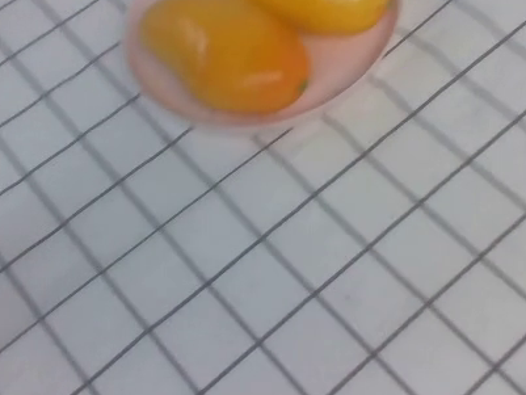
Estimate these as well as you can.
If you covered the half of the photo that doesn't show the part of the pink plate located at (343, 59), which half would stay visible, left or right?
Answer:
right
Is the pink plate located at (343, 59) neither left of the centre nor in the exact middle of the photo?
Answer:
yes
